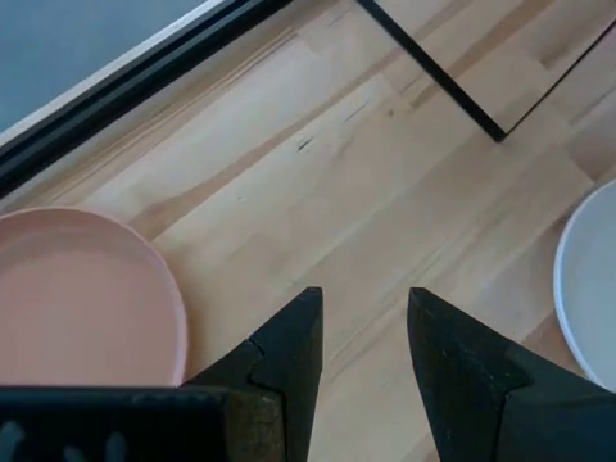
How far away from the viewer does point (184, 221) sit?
308 mm

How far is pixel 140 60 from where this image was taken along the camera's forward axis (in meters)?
0.319

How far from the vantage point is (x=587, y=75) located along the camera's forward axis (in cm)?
33.3

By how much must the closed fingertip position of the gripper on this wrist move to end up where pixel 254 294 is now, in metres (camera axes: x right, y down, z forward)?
(-0.054, 0.025, 0.186)

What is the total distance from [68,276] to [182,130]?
13.3 cm

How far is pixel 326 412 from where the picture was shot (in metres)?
0.274

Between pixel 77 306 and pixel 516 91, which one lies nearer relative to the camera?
pixel 77 306

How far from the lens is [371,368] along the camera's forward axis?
28.0 centimetres

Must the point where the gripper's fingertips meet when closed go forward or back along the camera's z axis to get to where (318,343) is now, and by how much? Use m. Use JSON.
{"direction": "back", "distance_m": 0.021}

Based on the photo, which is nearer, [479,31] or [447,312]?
[447,312]

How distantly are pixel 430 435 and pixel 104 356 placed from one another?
0.225 m

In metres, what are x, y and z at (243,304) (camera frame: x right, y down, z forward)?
(-0.045, 0.052, 0.293)

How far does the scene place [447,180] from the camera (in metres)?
0.312

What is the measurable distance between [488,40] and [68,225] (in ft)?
1.176

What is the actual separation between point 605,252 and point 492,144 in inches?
4.56

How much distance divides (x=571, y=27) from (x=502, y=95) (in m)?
0.097

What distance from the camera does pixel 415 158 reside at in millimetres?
317

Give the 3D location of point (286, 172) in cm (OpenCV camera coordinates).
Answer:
(-1.5, -4.4, 31.6)

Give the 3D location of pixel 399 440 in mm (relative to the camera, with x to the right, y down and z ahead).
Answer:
(61, 139, 269)

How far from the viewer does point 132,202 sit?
0.312 metres

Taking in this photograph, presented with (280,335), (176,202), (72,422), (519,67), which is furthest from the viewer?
(519,67)

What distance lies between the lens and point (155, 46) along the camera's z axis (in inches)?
12.67

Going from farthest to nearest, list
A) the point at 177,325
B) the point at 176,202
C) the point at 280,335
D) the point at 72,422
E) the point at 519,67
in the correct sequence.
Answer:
the point at 519,67 → the point at 176,202 → the point at 177,325 → the point at 280,335 → the point at 72,422

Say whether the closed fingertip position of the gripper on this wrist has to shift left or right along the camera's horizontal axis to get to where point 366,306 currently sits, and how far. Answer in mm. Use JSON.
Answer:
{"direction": "right", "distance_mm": 25}

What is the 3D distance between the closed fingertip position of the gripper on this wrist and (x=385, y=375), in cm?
19.1

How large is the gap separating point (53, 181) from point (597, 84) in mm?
438
